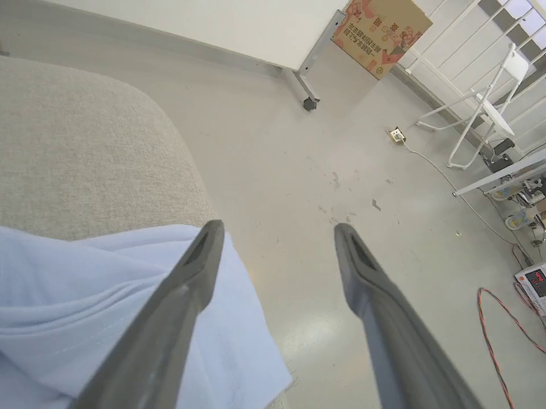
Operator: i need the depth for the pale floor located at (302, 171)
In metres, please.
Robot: Approx. 1.071 m
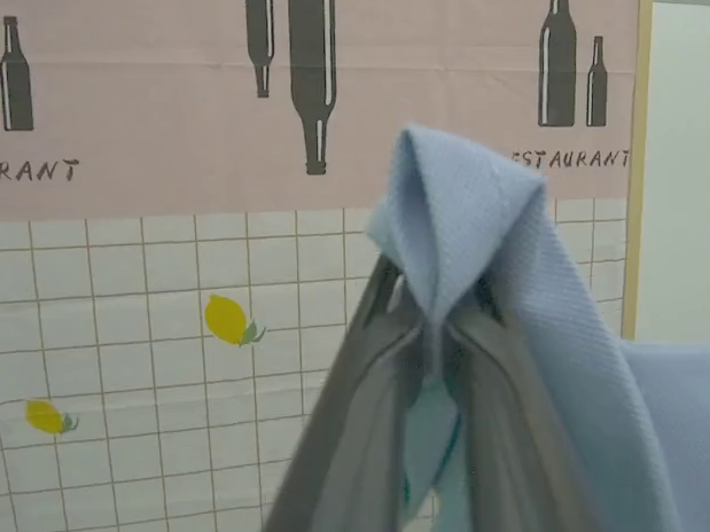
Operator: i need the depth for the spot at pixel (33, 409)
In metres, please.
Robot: Approx. 0.598 m
